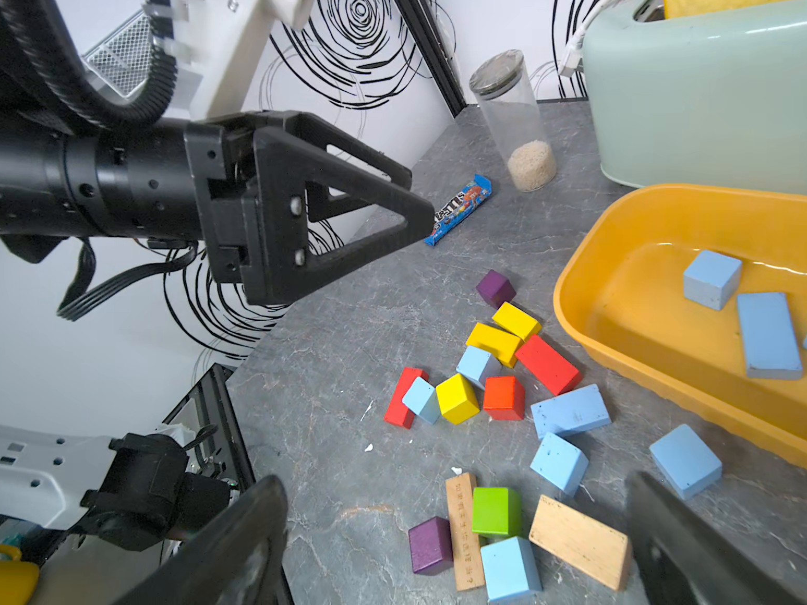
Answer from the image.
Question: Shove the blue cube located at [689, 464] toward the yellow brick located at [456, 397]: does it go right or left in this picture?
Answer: Left

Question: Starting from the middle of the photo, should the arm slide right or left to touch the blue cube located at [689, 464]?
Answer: Right

